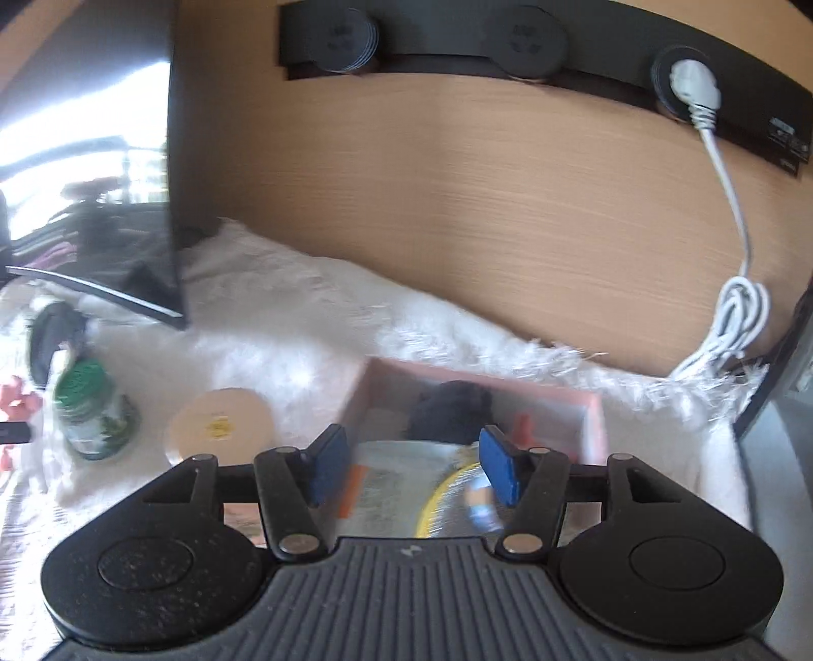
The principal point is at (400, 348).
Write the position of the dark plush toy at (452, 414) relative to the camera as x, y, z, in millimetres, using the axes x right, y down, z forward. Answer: (28, 50, 258)
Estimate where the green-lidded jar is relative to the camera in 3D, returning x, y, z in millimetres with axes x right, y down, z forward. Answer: (-275, 67, 241)
